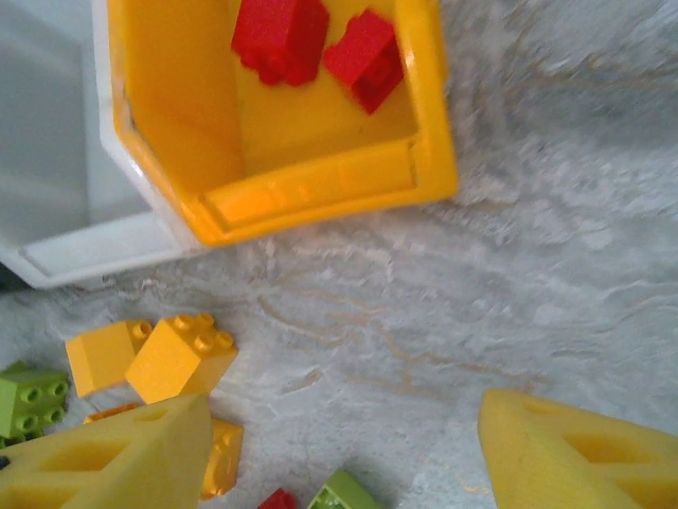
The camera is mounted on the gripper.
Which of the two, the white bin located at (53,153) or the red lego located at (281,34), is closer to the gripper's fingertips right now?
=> the red lego
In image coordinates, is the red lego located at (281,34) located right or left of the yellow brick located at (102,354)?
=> right
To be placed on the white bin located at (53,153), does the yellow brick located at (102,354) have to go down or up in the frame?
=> up
